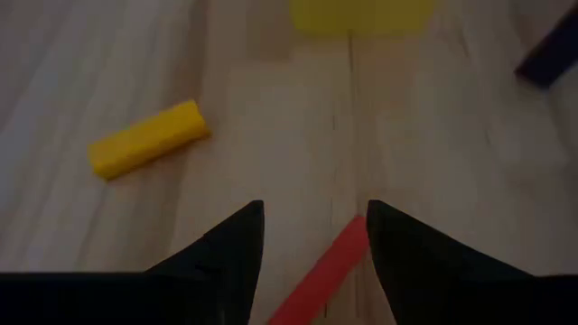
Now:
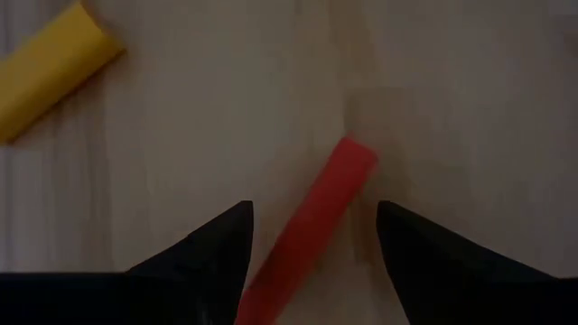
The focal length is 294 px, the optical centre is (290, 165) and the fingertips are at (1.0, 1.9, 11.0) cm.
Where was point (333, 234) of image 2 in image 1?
[338, 289]
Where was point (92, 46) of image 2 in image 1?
[192, 126]
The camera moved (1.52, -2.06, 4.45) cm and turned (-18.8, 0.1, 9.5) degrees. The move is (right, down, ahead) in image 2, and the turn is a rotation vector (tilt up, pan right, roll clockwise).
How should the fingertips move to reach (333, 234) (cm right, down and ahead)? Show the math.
In image 1: (338, 289)
Lens distortion: small
With the camera's turn undone = (338, 289) rotated by (18.8, -0.1, -9.5) degrees = (345, 178)
Disparity in y = 178 - 234 = -56 px
Pixels from centre = 178 - 165 = 13 px
Depth = (focal length · move down - pixels from centre · move ahead) / disparity = (294 · (-2.06) - 13 · 4.45) / (-56) = (-605.64 - 57.85) / (-56) = -663.49 / (-56) = 11.8 cm
Right of the camera = (x - centre x) · depth / focal length = (333 - 290) · 11.8 / 294 = 1.7 cm
Down from the camera = (y - centre y) · depth / focal length = (234 - 165) · 11.8 / 294 = 2.8 cm
Offset = (right, down, depth) - fingertips = (1.7, 2.8, 11.8) - (1.0, 1.9, 11.0) = (0.7, 0.9, 0.8) cm
Between the fingers? maybe
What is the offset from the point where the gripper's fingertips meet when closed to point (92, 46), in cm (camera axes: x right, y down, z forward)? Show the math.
In image 1: (192, 126)
Lens distortion: small
With the camera's turn undone = (192, 126) rotated by (18.8, -0.1, -9.5) degrees = (168, 39)
Disparity in x = 168 - 92 = 76 px
Pixels from centre = 168 - 290 = -122 px
Depth = (focal length · move right - pixels from centre · move ahead) / disparity = (294 · 1.52 - (-122) · 4.45) / 76 = (446.88 - (-542.9)) / 76 = 989.78 / 76 = 13.0 cm
Right of the camera = (x - centre x) · depth / focal length = (92 - 290) · 13.0 / 294 = -8.8 cm
Down from the camera = (y - centre y) · depth / focal length = (46 - 165) · 13.0 / 294 = -5.3 cm
Offset = (right, down, depth) - fingertips = (-8.8, -5.3, 13.0) - (1.0, 1.9, 11.0) = (-9.8, -7.2, 2.0) cm
Between the fingers? no
